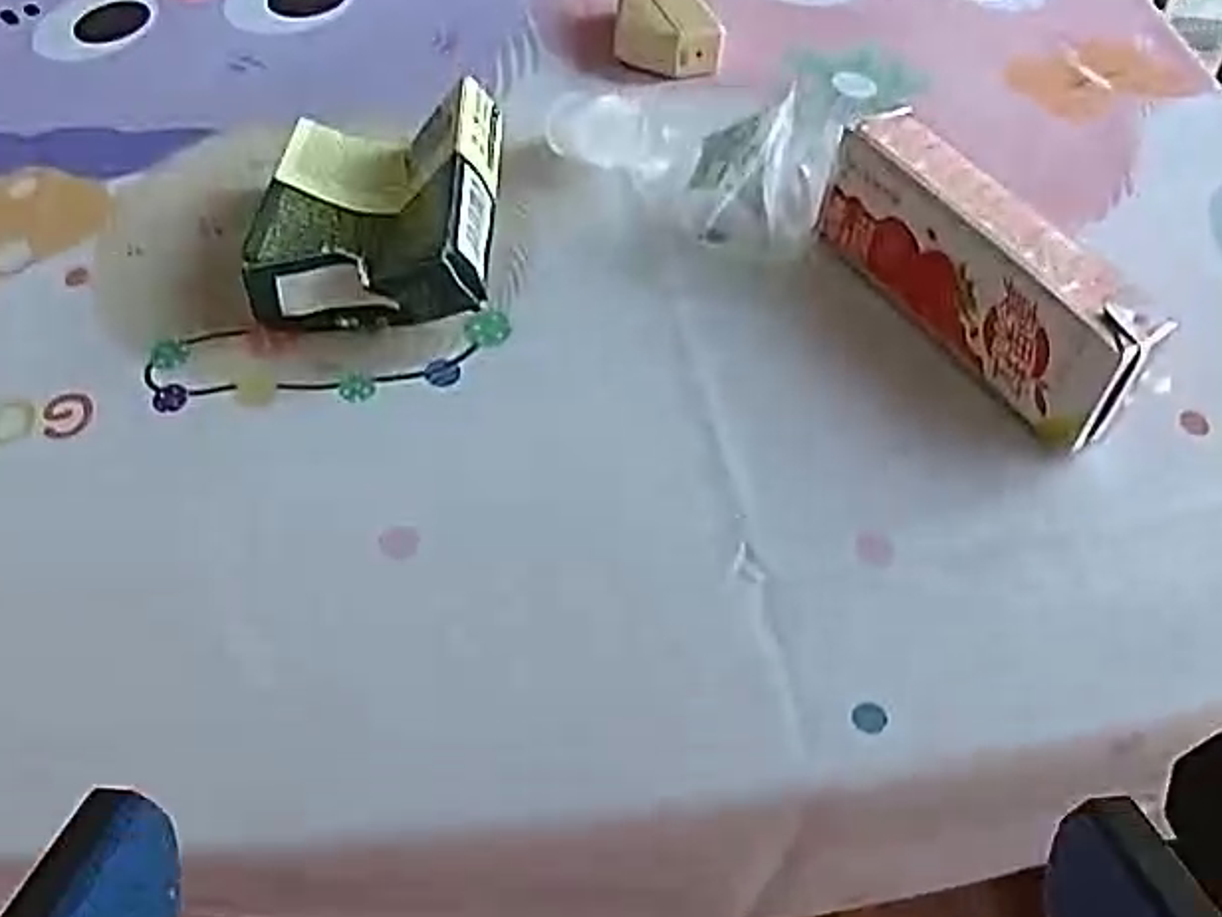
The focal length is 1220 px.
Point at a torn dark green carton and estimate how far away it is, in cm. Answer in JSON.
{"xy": [383, 221], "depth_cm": 45.5}
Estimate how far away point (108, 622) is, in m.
0.373
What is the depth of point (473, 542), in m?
0.396
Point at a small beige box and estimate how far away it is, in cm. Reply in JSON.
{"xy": [667, 24], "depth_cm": 54.6}
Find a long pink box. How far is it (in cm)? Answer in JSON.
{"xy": [984, 276], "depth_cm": 42.2}
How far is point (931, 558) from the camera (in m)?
0.398
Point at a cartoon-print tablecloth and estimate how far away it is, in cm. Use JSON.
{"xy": [562, 560], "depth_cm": 39.4}
